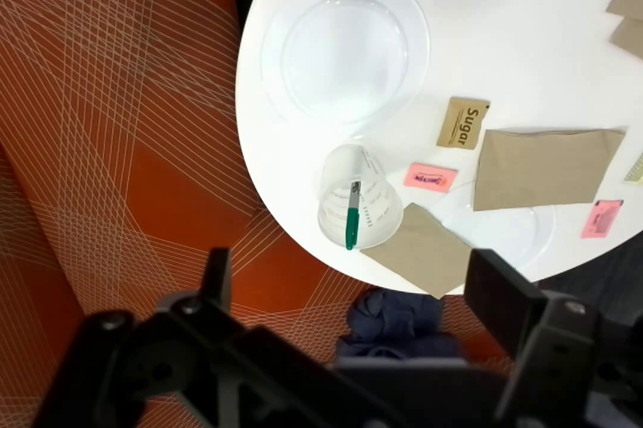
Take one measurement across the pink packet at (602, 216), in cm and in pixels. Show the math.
Real span ≈ 5.7 cm
Edge pixels: (592, 238), (610, 201)
Span in pixels = sqrt((610 - 592)^2 + (238 - 201)^2) = 41 px
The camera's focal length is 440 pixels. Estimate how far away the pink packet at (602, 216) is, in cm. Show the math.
Distance from the camera = focal length * real span / span in pixels = 440 * 5.7 / 41 = 61.2 cm
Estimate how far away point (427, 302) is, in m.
1.062
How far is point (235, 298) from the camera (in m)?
1.069
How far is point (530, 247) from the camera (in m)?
0.620
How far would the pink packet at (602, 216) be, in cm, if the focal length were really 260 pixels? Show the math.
Distance from the camera = focal length * real span / span in pixels = 260 * 5.7 / 41 = 36.1 cm
